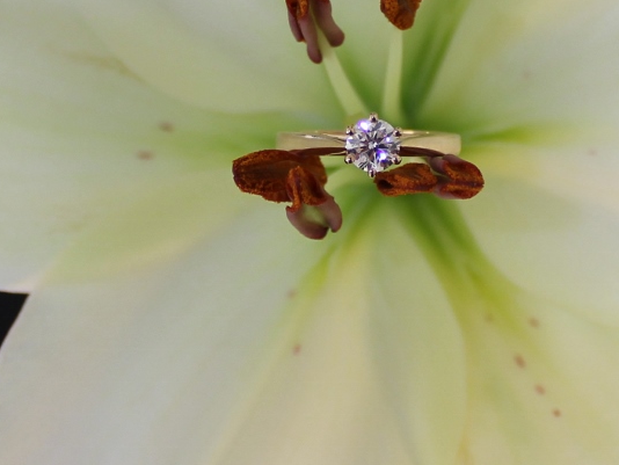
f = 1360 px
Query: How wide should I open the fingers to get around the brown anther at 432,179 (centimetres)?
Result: 0.4 centimetres.
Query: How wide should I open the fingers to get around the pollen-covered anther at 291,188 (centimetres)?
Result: 0.6 centimetres.
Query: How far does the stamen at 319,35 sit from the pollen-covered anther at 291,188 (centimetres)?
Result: 1.9 centimetres.
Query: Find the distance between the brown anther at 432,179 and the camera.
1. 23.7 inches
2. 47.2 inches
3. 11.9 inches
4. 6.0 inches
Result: 4. 6.0 inches
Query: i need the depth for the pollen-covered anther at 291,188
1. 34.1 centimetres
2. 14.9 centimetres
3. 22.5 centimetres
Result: 2. 14.9 centimetres
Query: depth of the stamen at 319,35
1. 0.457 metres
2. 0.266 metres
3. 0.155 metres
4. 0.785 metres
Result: 3. 0.155 metres
